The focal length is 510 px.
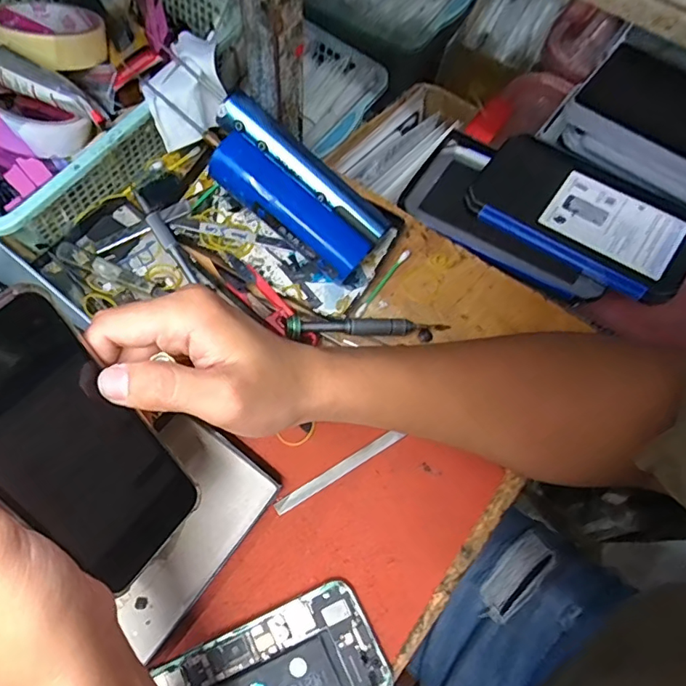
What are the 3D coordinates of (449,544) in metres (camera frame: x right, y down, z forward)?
(0.071, 0.138, 0.345)

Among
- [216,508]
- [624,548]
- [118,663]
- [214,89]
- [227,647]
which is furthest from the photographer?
[624,548]

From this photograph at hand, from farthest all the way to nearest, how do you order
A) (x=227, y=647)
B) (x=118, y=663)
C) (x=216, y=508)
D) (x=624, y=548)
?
(x=624, y=548) > (x=216, y=508) > (x=227, y=647) > (x=118, y=663)

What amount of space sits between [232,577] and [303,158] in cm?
30.6

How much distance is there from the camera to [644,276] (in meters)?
0.422

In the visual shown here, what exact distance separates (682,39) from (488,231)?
0.201 metres

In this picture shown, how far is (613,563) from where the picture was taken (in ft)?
2.761

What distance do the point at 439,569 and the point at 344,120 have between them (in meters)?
0.479

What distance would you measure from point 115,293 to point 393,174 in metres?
0.324

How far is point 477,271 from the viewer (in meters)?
0.428

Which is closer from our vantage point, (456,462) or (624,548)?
(456,462)

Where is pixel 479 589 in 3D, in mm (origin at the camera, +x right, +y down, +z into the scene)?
(130, 240, 490)

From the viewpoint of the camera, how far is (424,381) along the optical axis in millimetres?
300

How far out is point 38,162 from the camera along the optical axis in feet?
1.203

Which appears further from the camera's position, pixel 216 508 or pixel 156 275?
pixel 156 275

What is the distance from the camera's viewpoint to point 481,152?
48.1cm

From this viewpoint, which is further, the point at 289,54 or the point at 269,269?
the point at 269,269

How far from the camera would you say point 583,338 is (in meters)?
0.345

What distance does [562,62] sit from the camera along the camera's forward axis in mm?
556

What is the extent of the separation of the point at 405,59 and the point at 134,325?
56.3 centimetres

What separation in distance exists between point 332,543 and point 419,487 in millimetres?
72

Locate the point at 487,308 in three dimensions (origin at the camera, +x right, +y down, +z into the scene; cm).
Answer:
(10.9, -2.4, 41.4)

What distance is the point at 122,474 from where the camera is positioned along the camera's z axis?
0.819 ft
